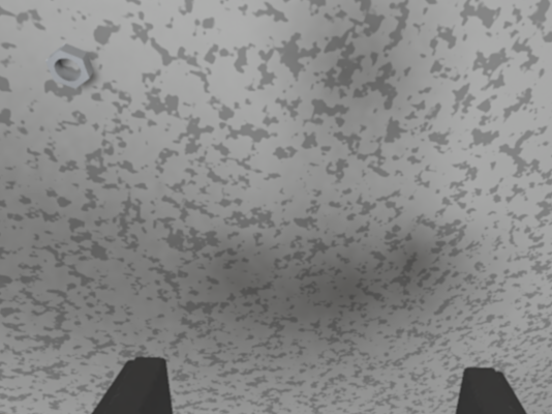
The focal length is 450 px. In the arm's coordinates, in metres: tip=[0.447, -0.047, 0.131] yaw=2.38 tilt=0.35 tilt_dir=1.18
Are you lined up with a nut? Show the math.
Nut: at (64, 74)
Where the gripper would land: (288, 147)
Gap right in the image ~ -0.083 m
Gap up in the image ~ 0.039 m
Image right, in the arm's axes = (cos(yaw), sin(yaw)) = (cos(2.38), sin(2.38)) = (-0.724, 0.690)
Image up, in the arm's axes = (-sin(yaw), cos(yaw)) = (-0.690, -0.724)
Move = gap right * image right + gap up * image up = -0.083 * (-0.724, 0.690) + 0.039 * (-0.690, -0.724) = (0.033, -0.086) m
New position = tip + move = (0.447, -0.047) + (0.033, -0.086) = (0.480, -0.133) m
Length of the move = sqrt(0.033**2 + (-0.086)**2) = 0.092 m
Lined up (within 0.02 m)? 0.092 >= 0.02, so no
